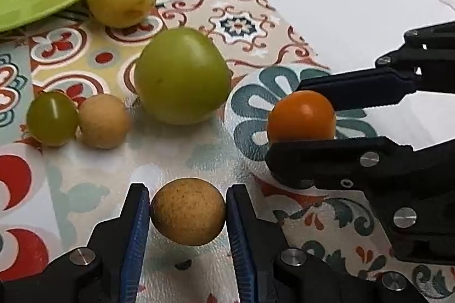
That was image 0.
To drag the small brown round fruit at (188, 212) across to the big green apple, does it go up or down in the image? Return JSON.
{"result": "up"}

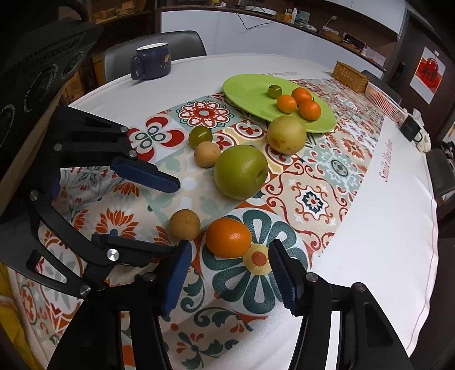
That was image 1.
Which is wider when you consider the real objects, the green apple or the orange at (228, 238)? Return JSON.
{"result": "green apple"}

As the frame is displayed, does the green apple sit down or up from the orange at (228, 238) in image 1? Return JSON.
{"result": "up"}

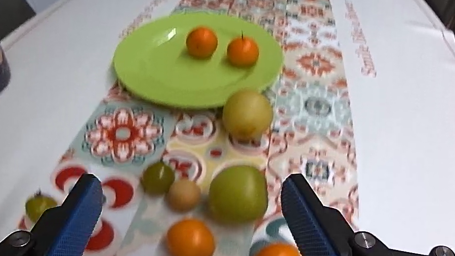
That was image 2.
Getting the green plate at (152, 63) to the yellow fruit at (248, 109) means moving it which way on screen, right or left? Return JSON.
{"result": "right"}

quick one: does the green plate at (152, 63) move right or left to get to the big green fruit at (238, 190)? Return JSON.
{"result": "right"}

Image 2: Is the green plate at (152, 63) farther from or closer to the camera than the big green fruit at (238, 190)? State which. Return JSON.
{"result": "farther"}

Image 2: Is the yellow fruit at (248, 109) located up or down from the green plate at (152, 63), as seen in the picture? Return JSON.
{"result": "down"}

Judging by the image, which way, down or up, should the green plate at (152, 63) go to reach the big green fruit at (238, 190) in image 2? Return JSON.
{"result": "down"}

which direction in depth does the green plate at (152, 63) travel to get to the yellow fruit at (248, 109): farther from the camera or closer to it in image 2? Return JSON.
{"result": "closer"}

